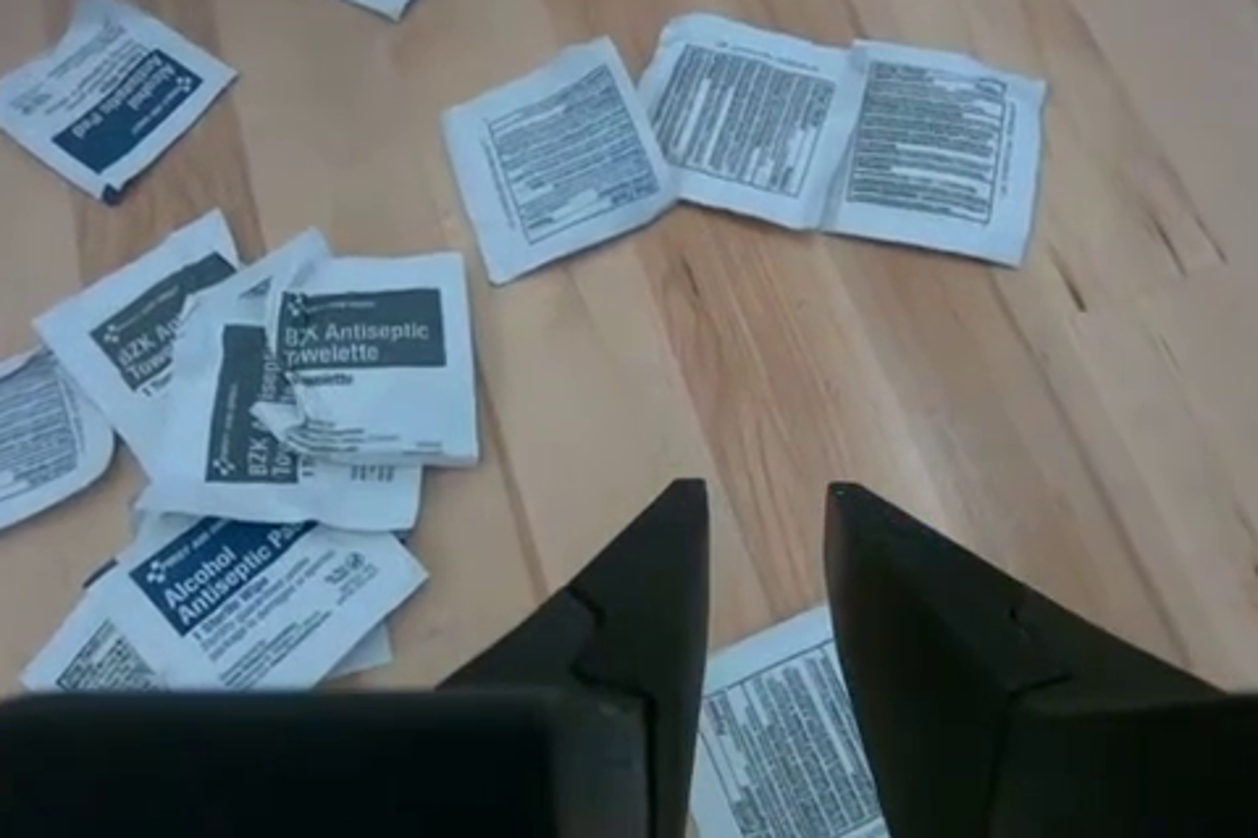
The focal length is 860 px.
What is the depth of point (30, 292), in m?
0.212
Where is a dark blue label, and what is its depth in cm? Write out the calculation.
Position in the image: (156, 85)
Edges: (77, 159), (180, 65)
Apparent span = √((180 − 77)² + (159 − 65)²) = 139 px
Actual span ≈ 3.6 cm
Depth = focal length × actual span ÷ apparent span = 860 × 3.6 ÷ 139 = 22.3 cm
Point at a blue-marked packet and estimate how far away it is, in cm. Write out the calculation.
Position in the image: (98, 103)
Edges: (42, 159), (166, 28)
Apparent span = √((166 − 42)² + (159 − 28)²) = 180 px
Actual span ≈ 4.8 cm
Depth = focal length × actual span ÷ apparent span = 860 × 4.8 ÷ 180 = 22.9 cm
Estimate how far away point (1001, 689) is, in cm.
6.0
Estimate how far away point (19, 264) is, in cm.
21.5
